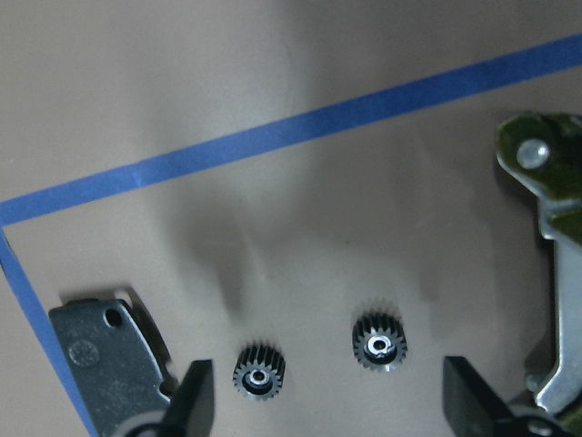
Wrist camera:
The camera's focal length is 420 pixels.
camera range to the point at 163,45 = 0.148 m
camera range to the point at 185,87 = 0.152 m
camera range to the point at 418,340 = 0.177 m
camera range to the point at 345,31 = 0.141 m
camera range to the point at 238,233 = 0.168 m
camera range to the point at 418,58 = 0.142 m
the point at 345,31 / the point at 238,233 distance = 0.083 m
